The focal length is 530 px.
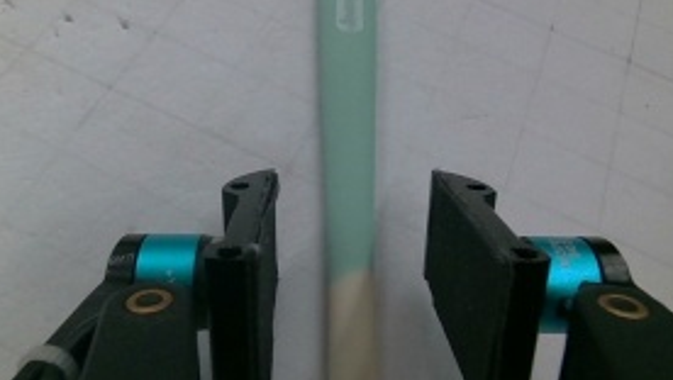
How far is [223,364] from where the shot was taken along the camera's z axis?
2.74 inches

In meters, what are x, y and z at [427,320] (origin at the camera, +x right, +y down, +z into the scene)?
(0.019, 0.027, 0.113)

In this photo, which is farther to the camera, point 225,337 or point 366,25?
point 366,25

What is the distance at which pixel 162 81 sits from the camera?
0.128 metres

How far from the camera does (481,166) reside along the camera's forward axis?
13.3 centimetres

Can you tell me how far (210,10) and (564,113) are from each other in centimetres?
9.8

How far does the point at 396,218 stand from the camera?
0.122 m

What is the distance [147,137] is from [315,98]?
4.2 cm

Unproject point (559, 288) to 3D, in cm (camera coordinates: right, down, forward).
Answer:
(3.1, 1.4, 7.5)

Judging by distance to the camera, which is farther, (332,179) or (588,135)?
(588,135)

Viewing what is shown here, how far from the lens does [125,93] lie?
124 millimetres

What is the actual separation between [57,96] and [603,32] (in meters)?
0.153

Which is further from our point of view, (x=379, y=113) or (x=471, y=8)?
(x=471, y=8)

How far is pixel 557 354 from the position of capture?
0.332ft

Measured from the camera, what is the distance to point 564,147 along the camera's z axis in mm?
140

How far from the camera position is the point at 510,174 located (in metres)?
0.133

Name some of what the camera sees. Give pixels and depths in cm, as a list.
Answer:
- mint spatula (347, 118): 12.5 cm

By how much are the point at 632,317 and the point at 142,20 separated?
4.94 inches
